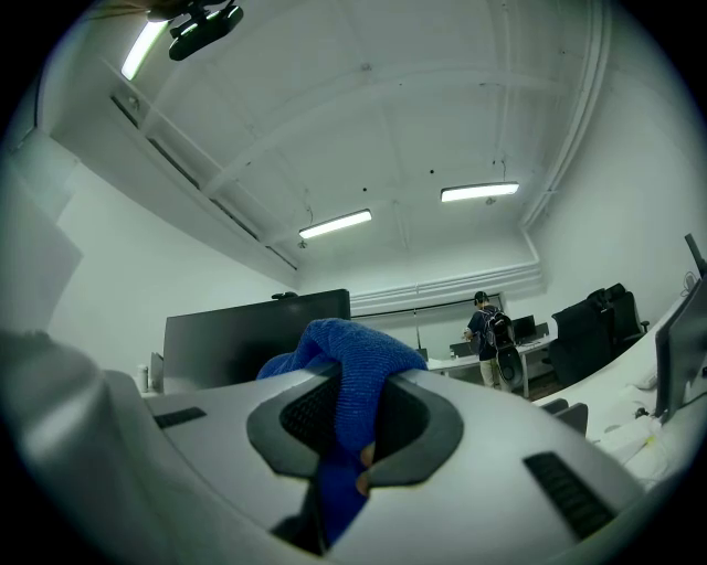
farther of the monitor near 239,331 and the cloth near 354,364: the monitor
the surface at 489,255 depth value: 8 feet
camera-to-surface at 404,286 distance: 9 feet
